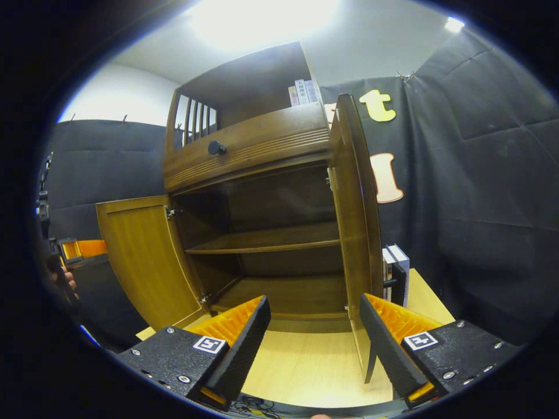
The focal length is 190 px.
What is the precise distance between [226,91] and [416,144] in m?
1.07

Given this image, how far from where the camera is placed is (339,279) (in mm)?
658

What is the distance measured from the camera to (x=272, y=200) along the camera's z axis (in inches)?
31.77

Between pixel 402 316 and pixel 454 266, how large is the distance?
37.29 inches

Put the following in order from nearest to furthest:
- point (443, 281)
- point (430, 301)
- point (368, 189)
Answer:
point (368, 189), point (430, 301), point (443, 281)

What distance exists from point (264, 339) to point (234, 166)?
2.022 ft

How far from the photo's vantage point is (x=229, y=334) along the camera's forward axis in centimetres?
8.5

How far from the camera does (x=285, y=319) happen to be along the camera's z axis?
1.634 feet

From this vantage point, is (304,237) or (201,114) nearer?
(304,237)

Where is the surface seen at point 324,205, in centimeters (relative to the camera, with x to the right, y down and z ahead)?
(18.0, -1.8, 72.6)

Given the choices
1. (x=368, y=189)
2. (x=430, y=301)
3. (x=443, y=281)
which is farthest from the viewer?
(x=443, y=281)

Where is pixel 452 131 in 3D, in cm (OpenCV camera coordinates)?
(75.3, -42.3, 49.3)

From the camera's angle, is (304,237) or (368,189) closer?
(368,189)

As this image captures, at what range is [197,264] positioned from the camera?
2.076 feet

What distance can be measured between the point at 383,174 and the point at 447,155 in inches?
15.40

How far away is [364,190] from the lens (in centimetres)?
12.0

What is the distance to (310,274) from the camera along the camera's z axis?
2.522ft

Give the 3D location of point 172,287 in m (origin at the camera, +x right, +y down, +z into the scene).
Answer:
(-0.365, 0.279, 0.487)

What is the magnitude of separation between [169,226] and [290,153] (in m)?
0.47

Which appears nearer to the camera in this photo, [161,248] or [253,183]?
[161,248]

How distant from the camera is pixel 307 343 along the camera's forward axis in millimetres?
435

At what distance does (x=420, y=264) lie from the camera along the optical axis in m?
0.82

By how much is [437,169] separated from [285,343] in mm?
1101
